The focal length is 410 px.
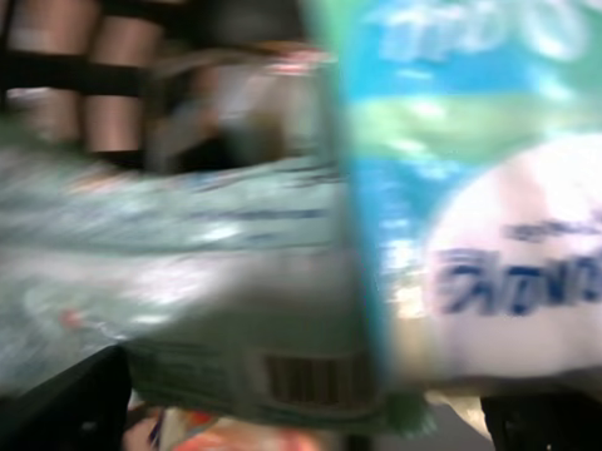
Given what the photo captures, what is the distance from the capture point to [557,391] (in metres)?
0.07

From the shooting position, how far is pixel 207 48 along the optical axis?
0.14m

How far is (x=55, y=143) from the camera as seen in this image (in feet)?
0.42

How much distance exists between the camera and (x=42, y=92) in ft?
0.39

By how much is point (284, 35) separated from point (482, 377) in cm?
11.0

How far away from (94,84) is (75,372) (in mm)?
94

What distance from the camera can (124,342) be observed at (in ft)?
0.31

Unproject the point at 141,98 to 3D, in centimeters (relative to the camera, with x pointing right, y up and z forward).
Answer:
(-5.8, 4.6, 14.8)

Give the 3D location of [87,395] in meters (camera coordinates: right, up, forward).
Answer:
(-0.043, -0.034, 0.082)

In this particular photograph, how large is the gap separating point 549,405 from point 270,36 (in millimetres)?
121

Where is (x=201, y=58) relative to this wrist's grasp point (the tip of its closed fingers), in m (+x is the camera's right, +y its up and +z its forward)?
(-0.033, 0.091, 0.044)

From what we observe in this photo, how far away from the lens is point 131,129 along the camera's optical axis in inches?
5.89

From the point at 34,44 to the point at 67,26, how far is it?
1.0 cm

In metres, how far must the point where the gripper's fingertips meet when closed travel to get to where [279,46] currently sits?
0.10

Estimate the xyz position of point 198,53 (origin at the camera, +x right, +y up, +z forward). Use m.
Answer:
(-0.035, 0.059, 0.138)

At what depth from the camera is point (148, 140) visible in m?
0.15

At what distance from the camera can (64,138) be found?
13.0 centimetres

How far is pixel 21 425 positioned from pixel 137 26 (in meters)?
0.12

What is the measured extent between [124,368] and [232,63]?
0.10 metres

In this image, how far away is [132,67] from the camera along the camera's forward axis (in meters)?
0.14
